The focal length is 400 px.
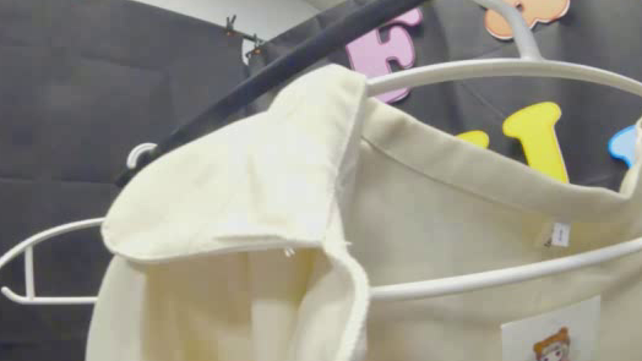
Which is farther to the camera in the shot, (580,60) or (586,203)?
(580,60)

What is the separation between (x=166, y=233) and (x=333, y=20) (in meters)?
1.35

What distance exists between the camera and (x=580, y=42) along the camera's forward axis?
28.32 inches

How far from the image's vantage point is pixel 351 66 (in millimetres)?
1178

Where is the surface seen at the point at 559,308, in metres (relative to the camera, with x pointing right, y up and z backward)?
(0.124, -0.073, -0.163)

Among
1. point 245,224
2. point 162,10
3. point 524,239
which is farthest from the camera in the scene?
point 162,10

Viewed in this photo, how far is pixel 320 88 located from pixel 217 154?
4.8 cm

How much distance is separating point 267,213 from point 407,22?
117.1 centimetres

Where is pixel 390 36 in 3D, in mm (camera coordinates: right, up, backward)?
(225, 502, -1125)

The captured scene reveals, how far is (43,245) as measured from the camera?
67.0 cm

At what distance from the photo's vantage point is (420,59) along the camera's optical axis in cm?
104.1

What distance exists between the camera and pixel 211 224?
111 millimetres

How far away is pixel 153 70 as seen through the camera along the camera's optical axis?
1.12 m

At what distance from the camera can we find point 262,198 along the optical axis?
109 mm

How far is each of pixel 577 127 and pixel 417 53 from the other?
53.2 cm

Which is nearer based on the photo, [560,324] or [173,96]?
[560,324]

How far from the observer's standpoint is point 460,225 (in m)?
0.17

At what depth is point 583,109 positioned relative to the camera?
2.252 feet

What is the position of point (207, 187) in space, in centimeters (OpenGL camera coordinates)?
(-3.8, -0.3, -12.6)

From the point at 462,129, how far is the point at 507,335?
30.67 inches

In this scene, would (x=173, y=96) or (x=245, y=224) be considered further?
(x=173, y=96)

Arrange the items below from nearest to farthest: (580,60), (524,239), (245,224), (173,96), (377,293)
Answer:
1. (245,224)
2. (377,293)
3. (524,239)
4. (580,60)
5. (173,96)

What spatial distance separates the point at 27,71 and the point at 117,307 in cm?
103.3
